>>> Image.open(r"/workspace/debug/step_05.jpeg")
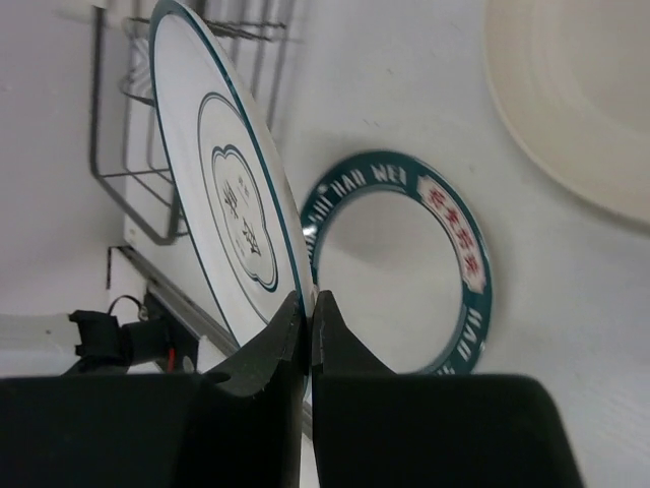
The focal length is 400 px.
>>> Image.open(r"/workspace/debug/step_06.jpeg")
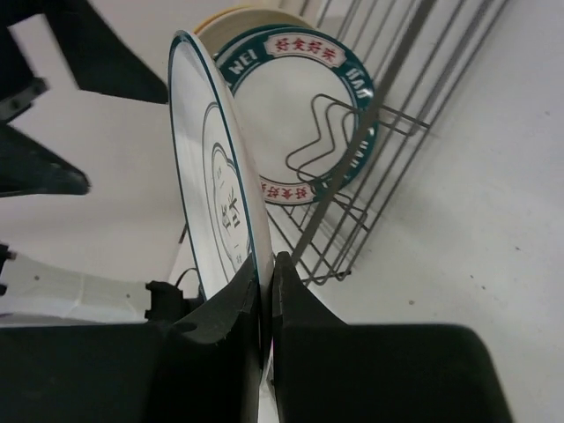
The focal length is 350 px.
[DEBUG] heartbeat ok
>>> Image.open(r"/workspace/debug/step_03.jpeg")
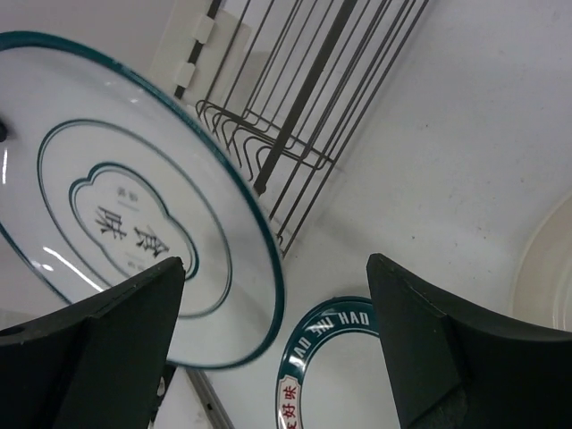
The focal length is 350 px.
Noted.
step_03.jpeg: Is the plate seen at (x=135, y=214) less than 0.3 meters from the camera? Yes
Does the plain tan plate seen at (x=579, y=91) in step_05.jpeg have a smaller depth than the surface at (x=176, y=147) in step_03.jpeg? No
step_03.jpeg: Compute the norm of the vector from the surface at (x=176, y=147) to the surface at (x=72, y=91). 0.052 meters
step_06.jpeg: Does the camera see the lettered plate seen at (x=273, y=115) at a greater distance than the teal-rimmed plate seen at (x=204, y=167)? Yes
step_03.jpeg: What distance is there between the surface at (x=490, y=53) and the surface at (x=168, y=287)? 0.299 meters
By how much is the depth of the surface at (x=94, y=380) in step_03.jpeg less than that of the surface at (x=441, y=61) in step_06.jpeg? 0.245 meters
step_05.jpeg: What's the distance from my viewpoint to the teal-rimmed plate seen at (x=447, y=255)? 0.258 meters
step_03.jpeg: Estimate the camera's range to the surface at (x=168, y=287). 0.129 meters
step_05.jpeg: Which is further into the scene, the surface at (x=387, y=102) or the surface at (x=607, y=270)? The surface at (x=387, y=102)
